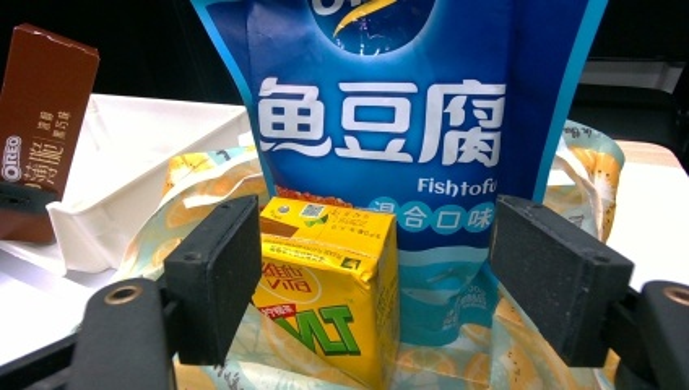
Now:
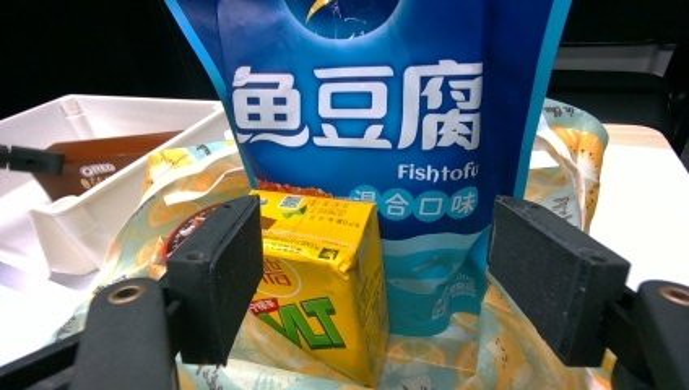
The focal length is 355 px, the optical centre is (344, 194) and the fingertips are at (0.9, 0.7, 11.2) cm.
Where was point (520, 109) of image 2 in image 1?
[541, 129]
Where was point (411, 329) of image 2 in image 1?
[422, 338]
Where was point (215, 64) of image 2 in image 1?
[242, 74]
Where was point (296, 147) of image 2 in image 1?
[318, 156]
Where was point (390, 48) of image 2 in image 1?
[415, 65]
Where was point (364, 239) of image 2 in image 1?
[384, 250]
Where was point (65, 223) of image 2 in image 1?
[83, 222]
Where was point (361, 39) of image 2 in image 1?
[387, 56]
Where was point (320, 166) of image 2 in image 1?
[342, 176]
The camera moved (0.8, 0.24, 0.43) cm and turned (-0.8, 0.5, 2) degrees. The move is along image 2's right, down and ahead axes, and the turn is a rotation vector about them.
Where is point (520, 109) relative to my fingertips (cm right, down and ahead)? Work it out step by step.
Same point in image 1: (541, 129)
Lens distortion: small
Without the rotation = (541, 129) rotated by (0.8, -0.5, -2) degrees = (535, 117)
Shift in x = 535 - 520 = 15 px
Pixels from centre = 535 - 344 = 191 px
Depth = (focal length * move right - pixels from centre * move ahead) / shift = (355 * 0.8 - 191 * 0.43) / 15 = (284 - 82.13) / 15 = 201.87 / 15 = 13.5 cm
Right of the camera = (x - centre x) * depth / focal length = (520 - 344) * 13.5 / 355 = 6.7 cm
Down from the camera = (y - centre y) * depth / focal length = (109 - 194) * 13.5 / 355 = -3.2 cm
Offset = (right, down, depth) - fingertips = (6.7, -3.2, 13.5) - (0.9, 0.7, 11.2) = (5.8, -3.9, 2.3) cm
Between the fingers? no
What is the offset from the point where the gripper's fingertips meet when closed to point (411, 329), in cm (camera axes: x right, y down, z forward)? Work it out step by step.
Same point in image 1: (422, 338)
Lens distortion: small
Without the rotation = (422, 338) rotated by (0.8, -0.5, -2) degrees = (423, 329)
Shift in x = 423 - 411 = 12 px
Pixels from centre = 423 - 344 = 79 px
Depth = (focal length * move right - pixels from centre * move ahead) / shift = (355 * 0.8 - 79 * 0.43) / 12 = (284 - 33.97) / 12 = 250.03 / 12 = 20.8 cm
Right of the camera = (x - centre x) * depth / focal length = (411 - 344) * 20.8 / 355 = 3.9 cm
Down from the camera = (y - centre y) * depth / focal length = (329 - 194) * 20.8 / 355 = 7.9 cm
Offset = (right, down, depth) - fingertips = (3.9, 7.9, 20.8) - (0.9, 0.7, 11.2) = (3.0, 7.2, 9.6) cm
Between the fingers? no
